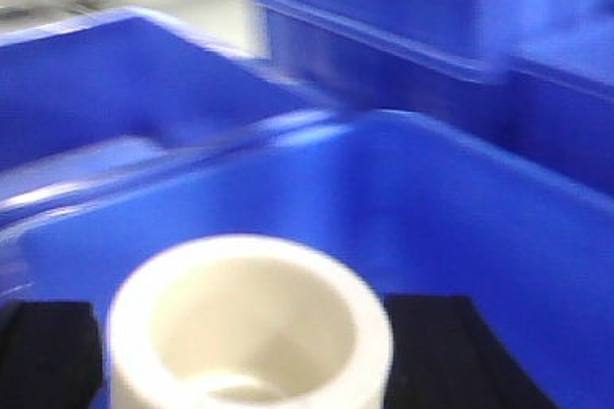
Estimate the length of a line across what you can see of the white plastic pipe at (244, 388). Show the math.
Real span ≈ 3.4 cm
Endpoints: (109, 388), (386, 388)
Span in pixels = 386 - 109 = 277 px
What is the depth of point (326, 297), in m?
0.111
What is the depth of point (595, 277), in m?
0.471
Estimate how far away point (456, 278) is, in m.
0.594
